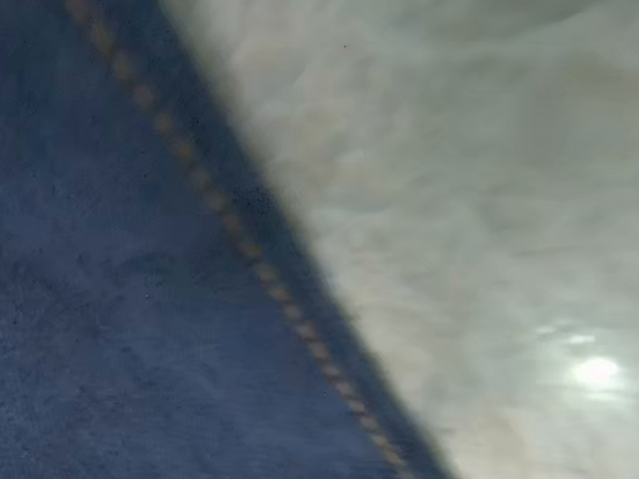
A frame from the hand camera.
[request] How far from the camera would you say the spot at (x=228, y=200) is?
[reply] Approximately 10 cm.
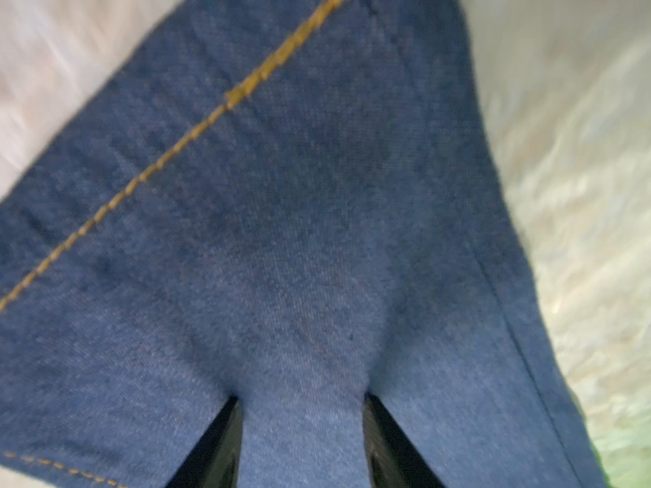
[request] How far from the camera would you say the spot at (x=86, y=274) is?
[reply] Approximately 6 cm.
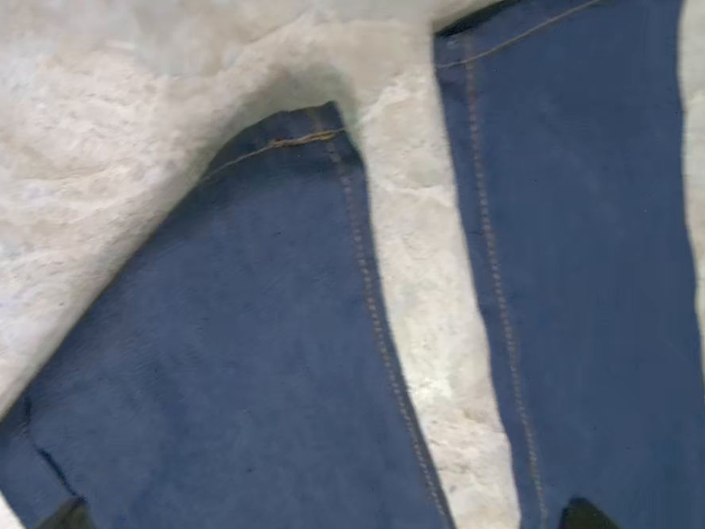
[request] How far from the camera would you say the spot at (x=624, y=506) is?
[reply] Approximately 42 cm.
